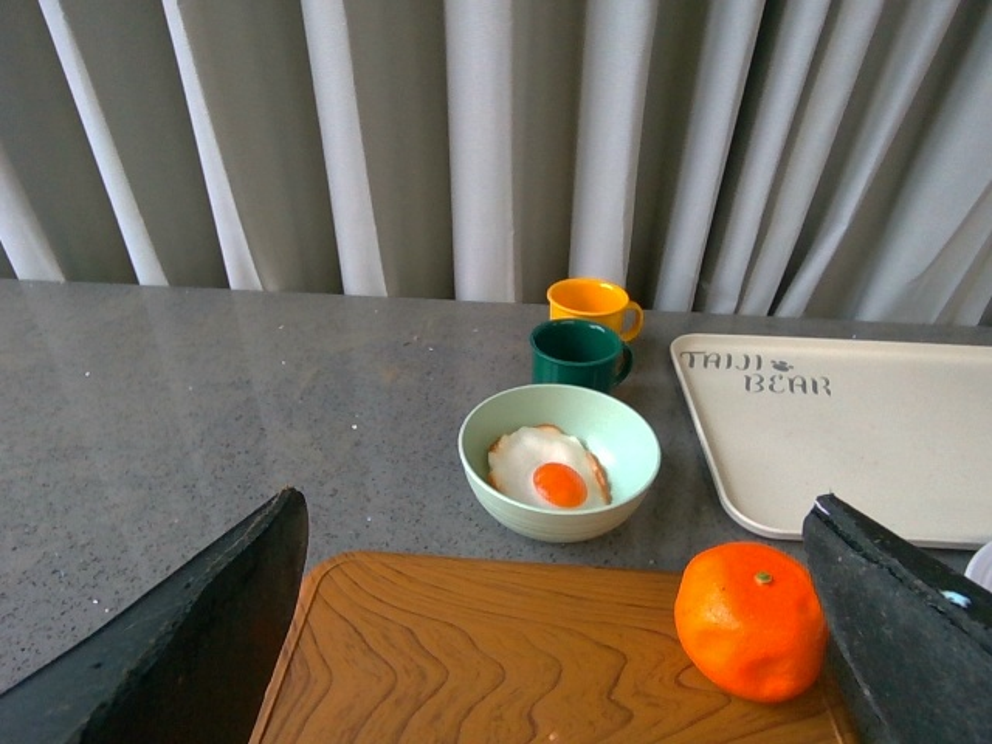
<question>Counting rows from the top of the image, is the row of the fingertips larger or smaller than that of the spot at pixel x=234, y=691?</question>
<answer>smaller</answer>
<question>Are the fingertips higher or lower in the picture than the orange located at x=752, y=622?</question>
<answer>higher</answer>
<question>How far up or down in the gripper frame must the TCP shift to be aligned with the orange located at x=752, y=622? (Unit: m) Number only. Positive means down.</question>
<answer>0.163</answer>
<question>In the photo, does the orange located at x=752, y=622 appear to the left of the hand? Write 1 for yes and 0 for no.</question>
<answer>0</answer>
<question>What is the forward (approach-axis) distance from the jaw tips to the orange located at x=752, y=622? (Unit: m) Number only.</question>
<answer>0.108</answer>
